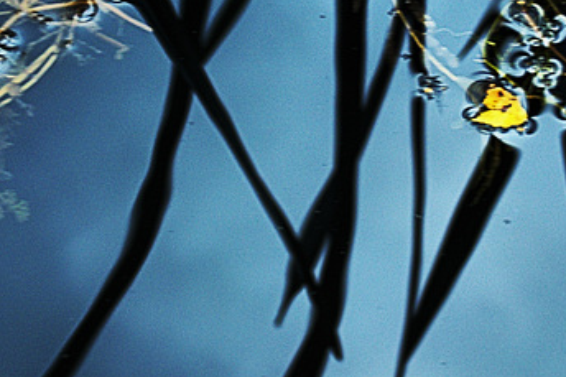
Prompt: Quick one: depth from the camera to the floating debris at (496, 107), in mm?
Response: About 537 mm.

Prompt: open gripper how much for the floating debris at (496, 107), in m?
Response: About 0.020 m.

